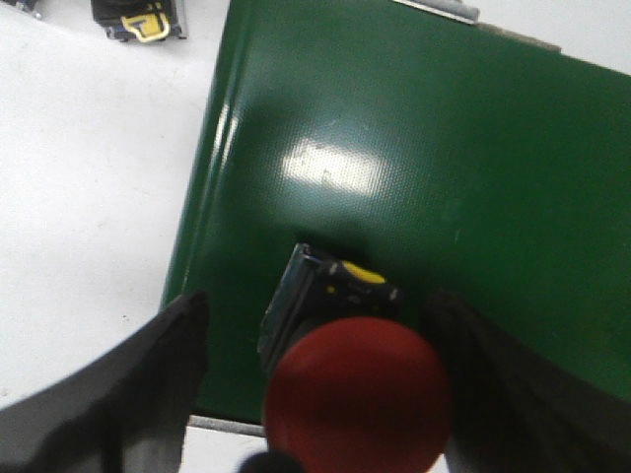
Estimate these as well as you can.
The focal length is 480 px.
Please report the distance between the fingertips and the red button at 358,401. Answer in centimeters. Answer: 2.2 cm
